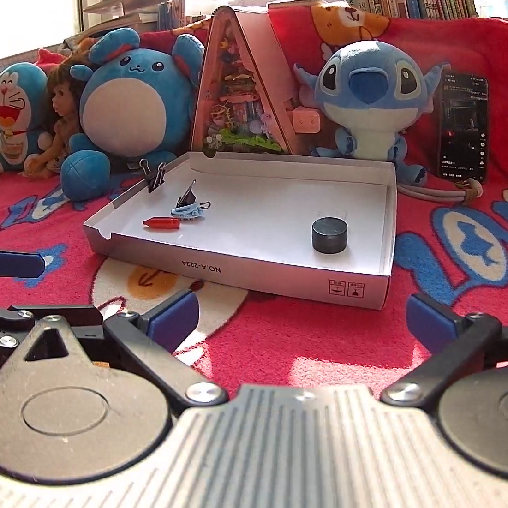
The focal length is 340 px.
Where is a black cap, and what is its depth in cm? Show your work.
Pixel: (328, 230)
Opposite edges: (329, 217), (329, 254)
Span in the image = 254 - 217 = 37 px
True span: about 3.5 cm
Depth = focal length * true span / span in the image = 340 * 3.5 / 37 = 32.2 cm
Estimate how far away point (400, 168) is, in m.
0.433
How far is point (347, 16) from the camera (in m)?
0.462
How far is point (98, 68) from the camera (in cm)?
45.2
